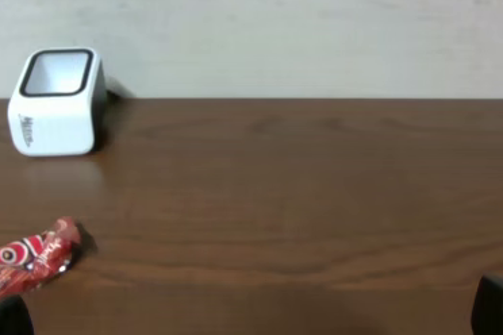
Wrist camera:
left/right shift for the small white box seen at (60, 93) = Left 19.1 cm.
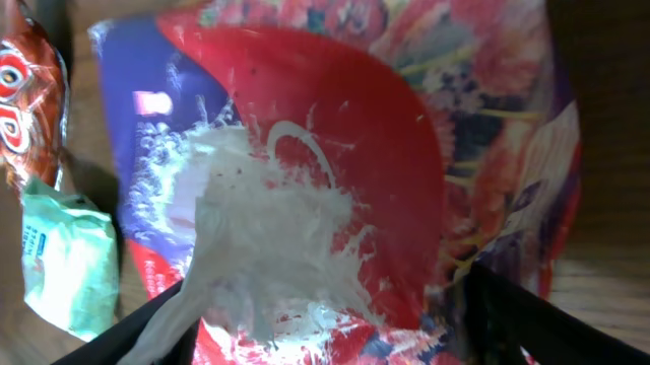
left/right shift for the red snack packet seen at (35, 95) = Left 17.3 cm.
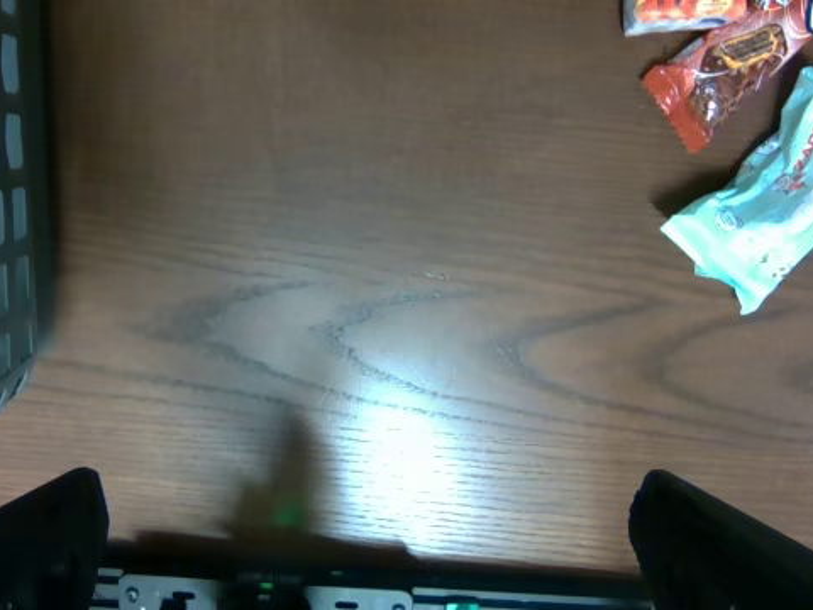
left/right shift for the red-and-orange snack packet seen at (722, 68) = Right 18.9 cm.
